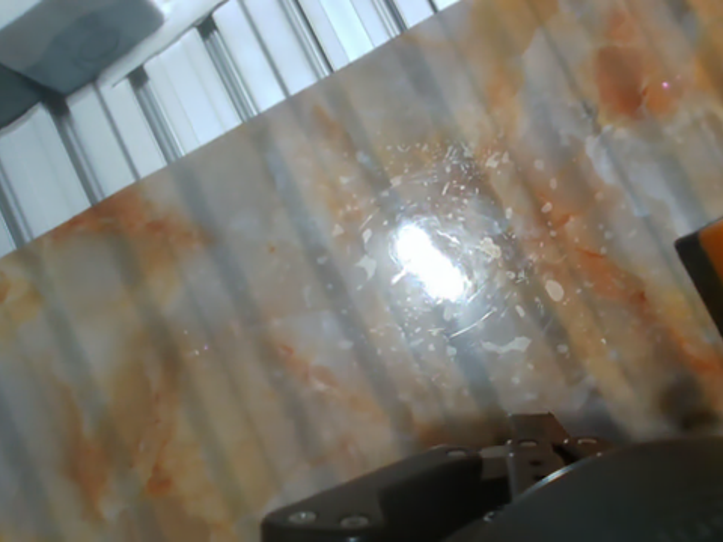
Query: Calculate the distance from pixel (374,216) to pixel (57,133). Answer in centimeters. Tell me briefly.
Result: roughly 17.6 centimetres
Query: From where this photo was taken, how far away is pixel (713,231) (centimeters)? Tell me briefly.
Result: Estimated at 28.7 centimetres.
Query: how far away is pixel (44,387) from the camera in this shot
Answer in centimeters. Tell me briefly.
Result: Its depth is about 36.7 centimetres.
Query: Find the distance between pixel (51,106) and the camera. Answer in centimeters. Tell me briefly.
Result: 38.3 centimetres or so.
